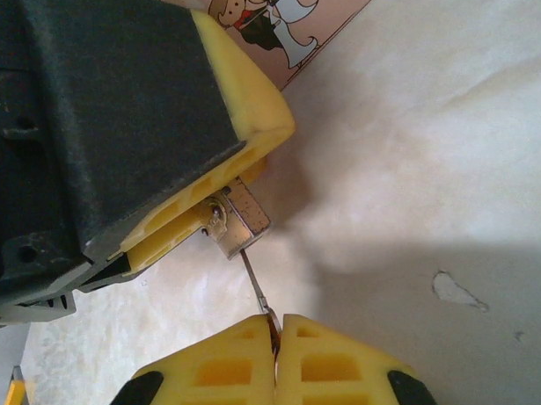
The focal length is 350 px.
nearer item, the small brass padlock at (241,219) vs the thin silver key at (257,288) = small brass padlock
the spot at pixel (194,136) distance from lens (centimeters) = 7
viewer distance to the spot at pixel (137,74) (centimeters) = 7
